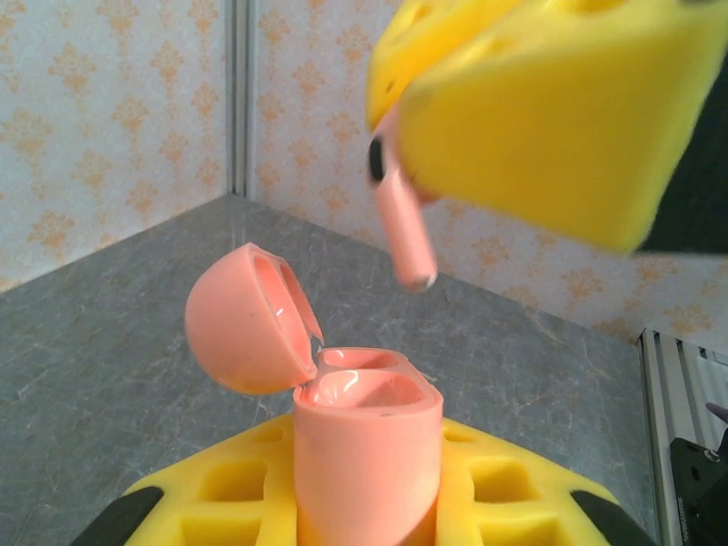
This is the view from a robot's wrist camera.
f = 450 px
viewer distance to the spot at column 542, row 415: 19 in.
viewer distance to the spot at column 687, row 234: 3 in.
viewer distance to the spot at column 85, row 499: 13 in.
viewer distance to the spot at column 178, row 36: 25 in.
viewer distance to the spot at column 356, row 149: 29 in.
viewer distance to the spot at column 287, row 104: 29 in.
